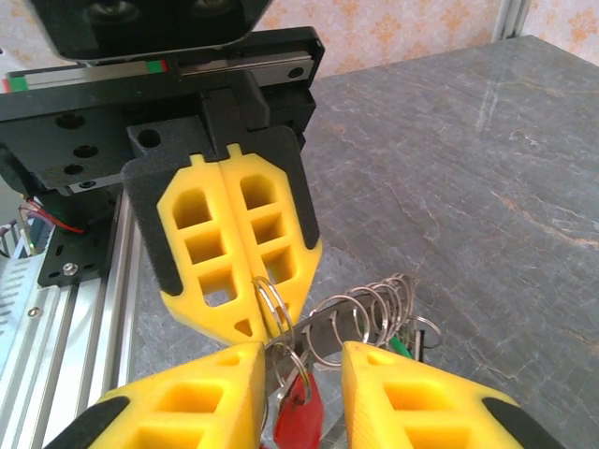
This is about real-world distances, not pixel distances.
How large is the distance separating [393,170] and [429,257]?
137 mm

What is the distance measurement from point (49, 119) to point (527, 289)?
0.353m

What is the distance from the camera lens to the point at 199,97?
0.111 meters

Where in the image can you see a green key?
[400, 347]

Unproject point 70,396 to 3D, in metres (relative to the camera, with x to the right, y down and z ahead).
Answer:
(-0.188, 0.141, 0.293)

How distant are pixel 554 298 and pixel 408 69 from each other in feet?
1.520

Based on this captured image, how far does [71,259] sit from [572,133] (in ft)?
2.011

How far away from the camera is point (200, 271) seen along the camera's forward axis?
4.10 inches

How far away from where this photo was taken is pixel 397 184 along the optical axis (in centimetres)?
42.7

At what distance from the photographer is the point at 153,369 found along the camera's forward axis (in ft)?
0.985

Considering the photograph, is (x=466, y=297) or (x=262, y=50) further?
(x=466, y=297)

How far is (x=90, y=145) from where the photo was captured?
110 millimetres

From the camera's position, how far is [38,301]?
1.181 feet

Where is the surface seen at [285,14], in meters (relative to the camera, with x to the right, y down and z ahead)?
(-0.030, -0.357, 0.627)

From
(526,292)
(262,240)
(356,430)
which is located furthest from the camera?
(526,292)

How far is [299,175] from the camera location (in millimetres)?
119

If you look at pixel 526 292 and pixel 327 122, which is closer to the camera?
pixel 526 292

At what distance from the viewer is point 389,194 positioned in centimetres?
41.8
